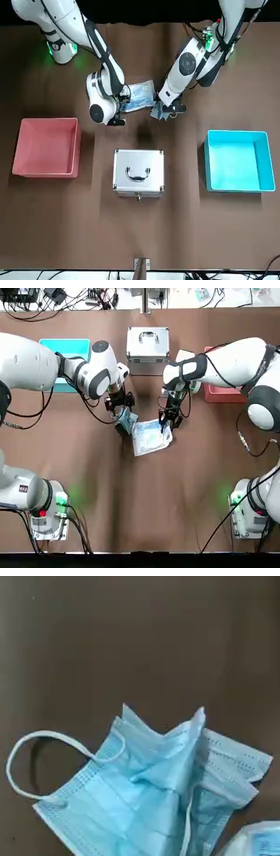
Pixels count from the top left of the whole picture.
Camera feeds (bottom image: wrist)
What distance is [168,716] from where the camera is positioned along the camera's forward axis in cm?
21.4

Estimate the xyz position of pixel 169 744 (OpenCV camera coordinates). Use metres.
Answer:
(0.017, 0.016, 0.197)

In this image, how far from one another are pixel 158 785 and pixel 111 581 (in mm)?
110

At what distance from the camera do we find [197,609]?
19.9 cm

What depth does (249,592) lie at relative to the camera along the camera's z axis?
7.78 inches

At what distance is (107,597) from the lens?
197mm

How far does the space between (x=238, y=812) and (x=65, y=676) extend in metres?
0.141

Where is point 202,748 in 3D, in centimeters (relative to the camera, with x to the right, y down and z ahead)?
(3.7, 1.9, 20.6)

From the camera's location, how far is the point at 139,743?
0.202 metres

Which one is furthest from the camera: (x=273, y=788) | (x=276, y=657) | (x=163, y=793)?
(x=273, y=788)

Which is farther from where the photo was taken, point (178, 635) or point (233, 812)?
point (233, 812)

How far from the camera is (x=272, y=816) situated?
0.763 ft

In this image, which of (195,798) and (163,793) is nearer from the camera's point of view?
(163,793)

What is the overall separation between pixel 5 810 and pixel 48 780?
0.034 metres

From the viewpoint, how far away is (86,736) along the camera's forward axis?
8.47 inches

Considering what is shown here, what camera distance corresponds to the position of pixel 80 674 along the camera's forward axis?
0.206 metres

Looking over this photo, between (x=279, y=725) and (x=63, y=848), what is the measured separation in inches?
6.36

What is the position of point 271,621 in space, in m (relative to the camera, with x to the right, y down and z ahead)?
(0.076, -0.054, 0.202)

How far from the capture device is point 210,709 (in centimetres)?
21.3

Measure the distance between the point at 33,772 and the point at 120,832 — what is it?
0.068 metres

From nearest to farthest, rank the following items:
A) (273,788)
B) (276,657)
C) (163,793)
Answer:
(163,793), (276,657), (273,788)

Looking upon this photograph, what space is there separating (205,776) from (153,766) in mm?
33

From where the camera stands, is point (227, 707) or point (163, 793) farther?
point (227, 707)
